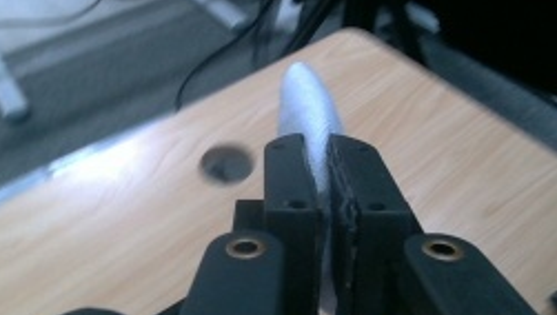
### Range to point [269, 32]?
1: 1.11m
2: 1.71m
2

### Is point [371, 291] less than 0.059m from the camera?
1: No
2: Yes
1

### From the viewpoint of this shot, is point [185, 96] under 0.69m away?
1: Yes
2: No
2

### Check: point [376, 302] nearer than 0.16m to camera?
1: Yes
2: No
1

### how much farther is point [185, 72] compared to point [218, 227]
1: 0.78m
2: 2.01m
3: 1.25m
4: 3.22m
3

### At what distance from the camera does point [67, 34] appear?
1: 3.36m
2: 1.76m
2

